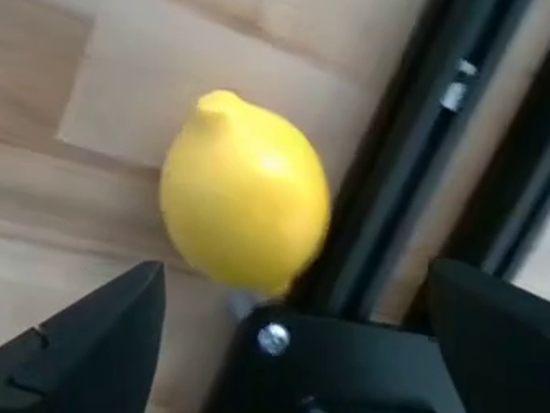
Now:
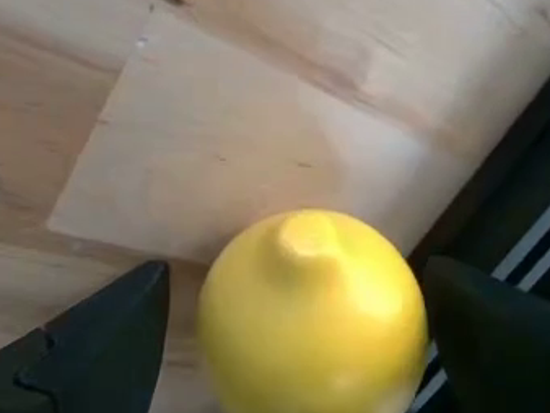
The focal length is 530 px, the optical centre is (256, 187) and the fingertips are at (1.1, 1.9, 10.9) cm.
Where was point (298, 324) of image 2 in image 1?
[213, 156]
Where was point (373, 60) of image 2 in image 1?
[271, 11]
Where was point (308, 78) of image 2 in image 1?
[228, 25]
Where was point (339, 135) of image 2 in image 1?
[258, 68]
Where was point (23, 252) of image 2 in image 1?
[44, 158]
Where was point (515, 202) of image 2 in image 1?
[407, 112]
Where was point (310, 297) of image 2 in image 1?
[215, 138]
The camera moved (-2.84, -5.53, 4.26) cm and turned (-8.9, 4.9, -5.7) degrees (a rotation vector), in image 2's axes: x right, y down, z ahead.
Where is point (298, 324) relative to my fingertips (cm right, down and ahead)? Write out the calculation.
Same point in image 1: (213, 156)
Lens distortion: small
Corrected for the turn = (213, 156) rotated by (8.9, -4.9, 5.7) degrees = (173, 65)
Disparity in y = 65 - 324 = -259 px
Pixels from centre = 65 - 187 = -122 px
Depth = (focal length × move down - pixels from centre × move ahead) / disparity = (530 × (-5.53) - (-122) × 4.26) / (-259) = (-2930.9 - (-519.72)) / (-259) = -2411.18 / (-259) = 9.3 cm
Right of the camera = (x - centre x) × depth / focal length = (298 - 256) × 9.3 / 530 = 0.7 cm
Down from the camera = (y - centre y) × depth / focal length = (324 - 187) × 9.3 / 530 = 2.4 cm
Offset = (right, down, depth) - fingertips = (0.7, 2.4, 9.3) - (1.1, 1.9, 10.9) = (-0.4, 0.5, -1.6) cm
Is that point where the fingertips would close? yes
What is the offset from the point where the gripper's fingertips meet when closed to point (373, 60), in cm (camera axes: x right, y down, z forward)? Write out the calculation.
Same point in image 1: (271, 11)
Lens distortion: small
Corrected for the turn = (271, 11) rotated by (8.9, -4.9, 5.7) degrees = (248, -86)
Disparity in y = -86 - 60 = -146 px
Pixels from centre = -86 - 187 = -273 px
Depth = (focal length × move down - pixels from centre × move ahead) / disparity = (530 × (-5.53) - (-273) × 4.26) / (-146) = (-2930.9 - (-1162.98)) / (-146) = -1767.92 / (-146) = 12.1 cm
Right of the camera = (x - centre x) × depth / focal length = (373 - 256) × 12.1 / 530 = 2.7 cm
Down from the camera = (y - centre y) × depth / focal length = (60 - 187) × 12.1 / 530 = -2.9 cm
Offset = (right, down, depth) - fingertips = (2.7, -2.9, 12.1) - (1.1, 1.9, 10.9) = (1.6, -4.8, 1.2) cm
Is that point where the fingertips would close? no
